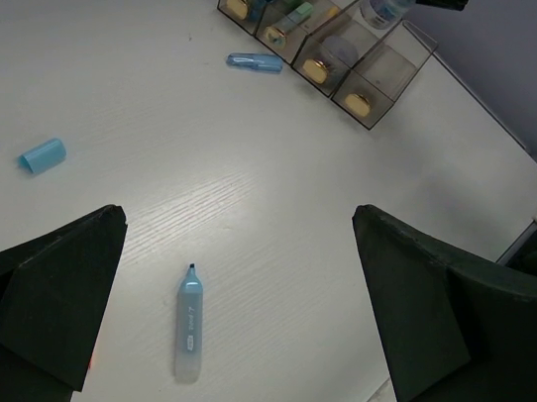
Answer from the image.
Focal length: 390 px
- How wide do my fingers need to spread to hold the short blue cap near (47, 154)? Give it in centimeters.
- 2.5 centimeters
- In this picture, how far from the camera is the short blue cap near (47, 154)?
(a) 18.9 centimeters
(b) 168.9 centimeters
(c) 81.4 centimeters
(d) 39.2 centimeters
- (d) 39.2 centimeters
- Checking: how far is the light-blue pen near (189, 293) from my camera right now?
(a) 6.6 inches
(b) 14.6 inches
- (b) 14.6 inches
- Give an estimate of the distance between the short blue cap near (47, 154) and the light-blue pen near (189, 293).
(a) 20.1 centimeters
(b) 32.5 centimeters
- (a) 20.1 centimeters
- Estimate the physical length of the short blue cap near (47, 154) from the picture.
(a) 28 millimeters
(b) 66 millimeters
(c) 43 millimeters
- (c) 43 millimeters
